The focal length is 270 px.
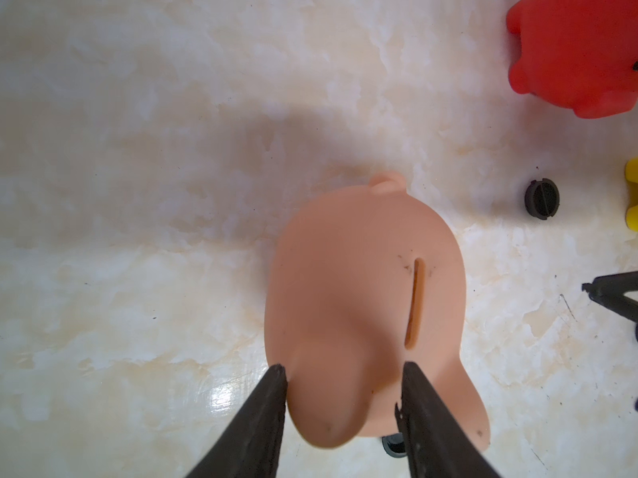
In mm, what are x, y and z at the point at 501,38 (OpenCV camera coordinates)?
(160, -165, 216)

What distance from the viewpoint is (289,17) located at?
0.597 feet

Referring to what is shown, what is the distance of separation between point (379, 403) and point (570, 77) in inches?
9.46

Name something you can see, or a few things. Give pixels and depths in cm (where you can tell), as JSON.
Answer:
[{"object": "smooth peach-pink plastic piggy bank", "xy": [365, 298]}, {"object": "tabletop", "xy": [221, 397], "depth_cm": 18.8}]

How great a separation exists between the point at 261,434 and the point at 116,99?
18.8 cm

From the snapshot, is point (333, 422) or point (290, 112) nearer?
point (333, 422)

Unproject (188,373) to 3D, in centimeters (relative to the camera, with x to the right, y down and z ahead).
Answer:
(-8.3, 8.1, 18.3)

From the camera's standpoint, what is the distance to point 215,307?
18.4cm

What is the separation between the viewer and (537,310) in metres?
0.24

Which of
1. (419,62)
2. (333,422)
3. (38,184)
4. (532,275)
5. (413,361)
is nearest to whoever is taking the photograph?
(333,422)

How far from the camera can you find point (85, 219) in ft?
0.55

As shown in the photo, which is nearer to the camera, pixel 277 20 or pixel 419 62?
pixel 277 20

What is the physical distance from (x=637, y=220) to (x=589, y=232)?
0.06 meters

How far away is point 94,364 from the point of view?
0.17 m

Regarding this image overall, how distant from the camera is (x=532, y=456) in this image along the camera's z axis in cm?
24.5

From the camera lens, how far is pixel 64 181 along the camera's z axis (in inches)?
6.48

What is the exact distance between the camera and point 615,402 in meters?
0.27

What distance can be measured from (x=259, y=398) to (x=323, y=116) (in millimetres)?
168
